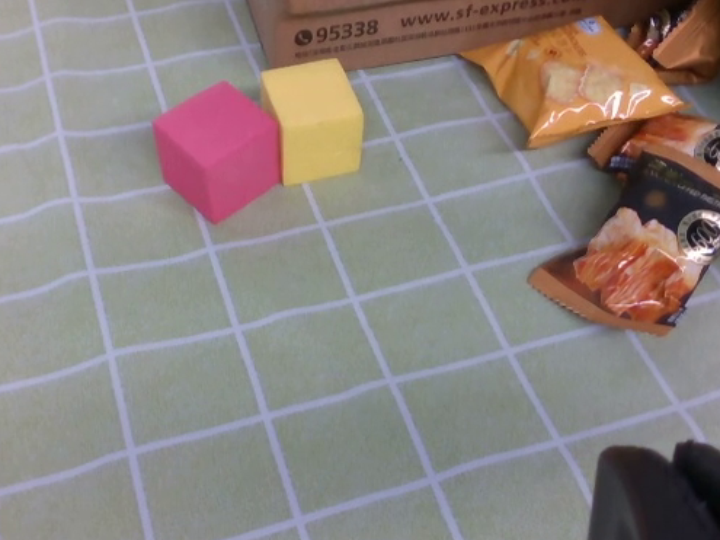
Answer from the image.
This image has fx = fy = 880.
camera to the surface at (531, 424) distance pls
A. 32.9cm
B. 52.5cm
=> A.
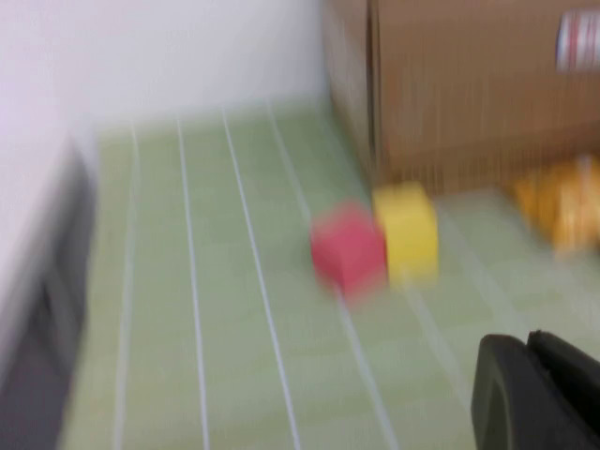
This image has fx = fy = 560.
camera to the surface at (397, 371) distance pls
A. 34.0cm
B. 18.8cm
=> A.
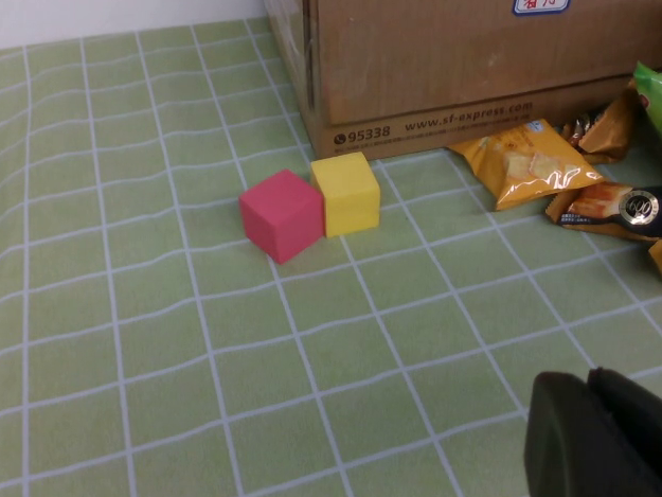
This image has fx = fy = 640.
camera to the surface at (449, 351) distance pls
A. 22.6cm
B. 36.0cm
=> B.
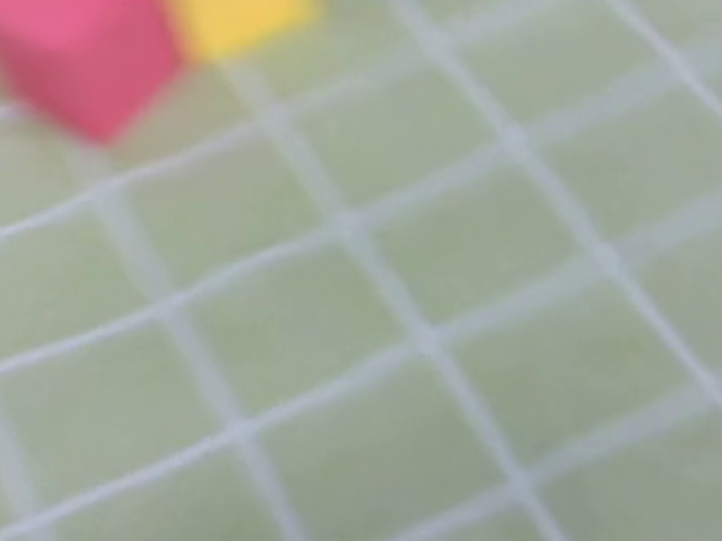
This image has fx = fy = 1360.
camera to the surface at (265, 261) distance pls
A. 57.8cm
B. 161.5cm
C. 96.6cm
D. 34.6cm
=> D.
